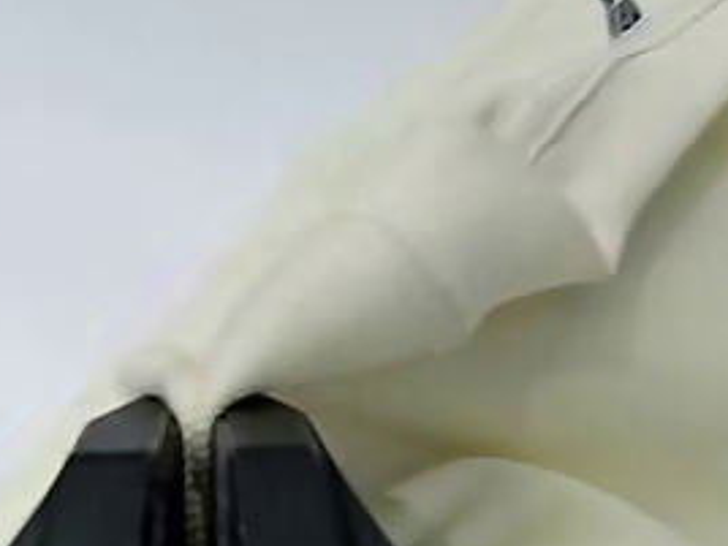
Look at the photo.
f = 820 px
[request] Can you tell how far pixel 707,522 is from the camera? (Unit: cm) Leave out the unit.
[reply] 15
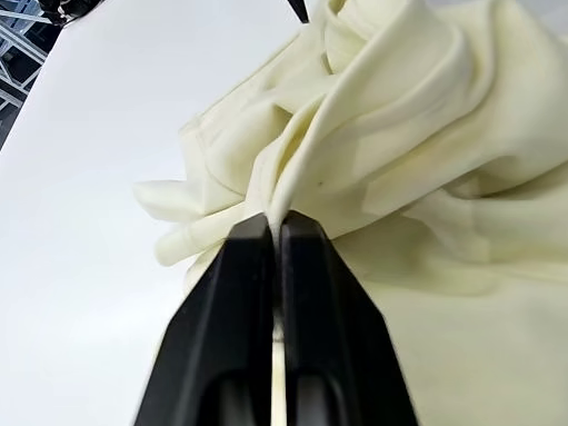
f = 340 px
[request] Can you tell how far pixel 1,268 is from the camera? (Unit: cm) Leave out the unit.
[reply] 36
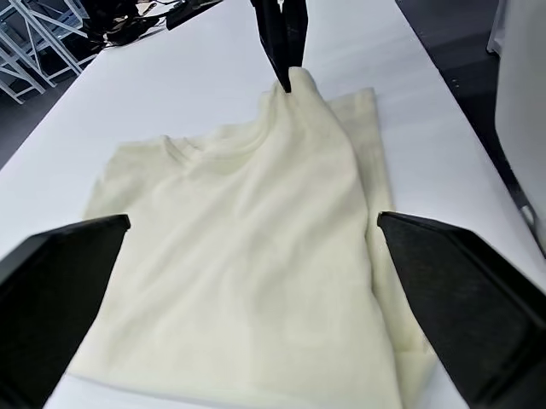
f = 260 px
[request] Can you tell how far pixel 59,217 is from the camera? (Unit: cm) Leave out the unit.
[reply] 32
